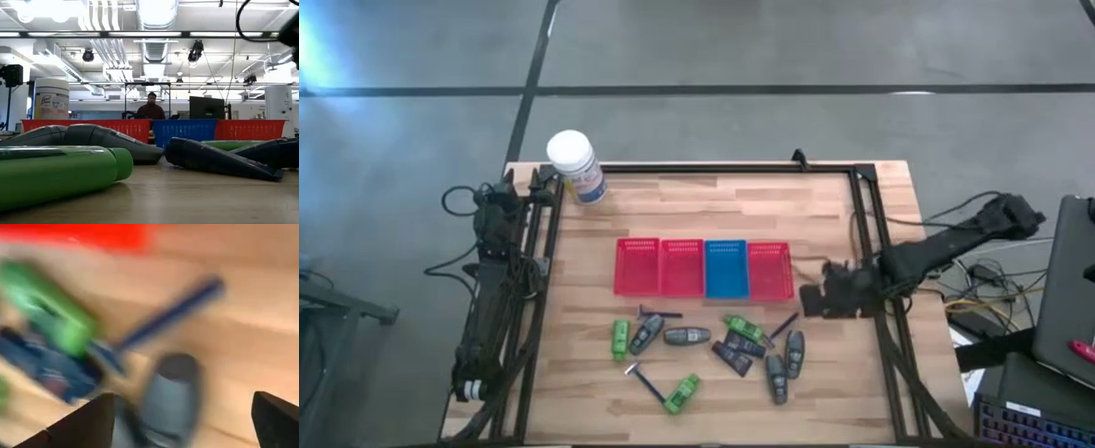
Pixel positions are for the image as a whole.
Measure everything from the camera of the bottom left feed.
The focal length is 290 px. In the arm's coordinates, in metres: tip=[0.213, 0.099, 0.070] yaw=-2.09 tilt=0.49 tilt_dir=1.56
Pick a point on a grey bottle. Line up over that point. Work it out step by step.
Grey bottle: at (169, 409)
Where the gripper would land: (238, 322)
Offset right in the picture ~ -0.032 m
Offset up in the picture ~ -0.061 m
Picture right, in the arm's axes = (cos(yaw), sin(yaw)) = (cos(-2.09), sin(-2.09)) = (-0.496, -0.868)
Picture up, in the arm's axes = (-sin(yaw), cos(yaw)) = (0.868, -0.496)
Move = offset right * picture right + offset up * picture up = -0.032 * (-0.496, -0.868) + (-0.061) * (0.868, -0.496) = (-0.037, 0.058) m
New position = tip + move = (0.213, 0.099) + (-0.037, 0.058) = (0.176, 0.157) m
Distance to move = sqrt((-0.037)**2 + 0.058**2) = 0.069 m
Lined up before moving (within 0.02 m)? 0.069 >= 0.02, so no
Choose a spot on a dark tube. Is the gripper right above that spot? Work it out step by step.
Dark tube: at (45, 365)
Where the gripper would land: (238, 322)
Offset right in the picture ~ -0.160 m
Offset up in the picture ~ -0.073 m
Picture right, in the arm's axes = (cos(yaw), sin(yaw)) = (cos(-2.09), sin(-2.09)) = (-0.496, -0.868)
Picture up, in the arm's axes = (-sin(yaw), cos(yaw)) = (0.868, -0.496)
Move = offset right * picture right + offset up * picture up = -0.160 * (-0.496, -0.868) + (-0.073) * (0.868, -0.496) = (0.016, 0.175) m
New position = tip + move = (0.213, 0.099) + (0.016, 0.175) = (0.229, 0.274) m
Distance to move = sqrt(0.016**2 + 0.175**2) = 0.176 m
Lined up (within 0.02 m)? 0.176 >= 0.02, so no
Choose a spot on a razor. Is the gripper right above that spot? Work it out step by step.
Razor: at (164, 313)
Where the gripper would land: (238, 322)
Offset right in the picture ~ -0.046 m
Offset up in the picture ~ -0.003 m
Picture right, in the arm's axes = (cos(yaw), sin(yaw)) = (cos(-2.09), sin(-2.09)) = (-0.496, -0.868)
Picture up, in the arm's axes = (-sin(yaw), cos(yaw)) = (0.868, -0.496)
Move = offset right * picture right + offset up * picture up = -0.046 * (-0.496, -0.868) + (-0.003) * (0.868, -0.496) = (0.020, 0.041) m
New position = tip + move = (0.213, 0.099) + (0.020, 0.041) = (0.233, 0.140) m
Distance to move = sqrt(0.020**2 + 0.041**2) = 0.046 m
Lined up (within 0.02 m)? 0.046 >= 0.02, so no
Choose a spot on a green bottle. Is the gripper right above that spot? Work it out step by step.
Green bottle: at (49, 313)
Where the gripper would land: (238, 322)
Offset right in the picture ~ -0.134 m
Offset up in the picture ~ -0.014 m, after correcting for the viewing angle (in raw pixels, the point is above the landing spot)
Picture right, in the arm's axes = (cos(yaw), sin(yaw)) = (cos(-2.09), sin(-2.09)) = (-0.496, -0.868)
Picture up, in the arm's axes = (-sin(yaw), cos(yaw)) = (0.868, -0.496)
Move = offset right * picture right + offset up * picture up = -0.134 * (-0.496, -0.868) + (-0.014) * (0.868, -0.496) = (0.054, 0.123) m
New position = tip + move = (0.213, 0.099) + (0.054, 0.123) = (0.267, 0.222) m
Distance to move = sqrt(0.054**2 + 0.123**2) = 0.134 m
Lined up (within 0.02 m)? 0.134 >= 0.02, so no
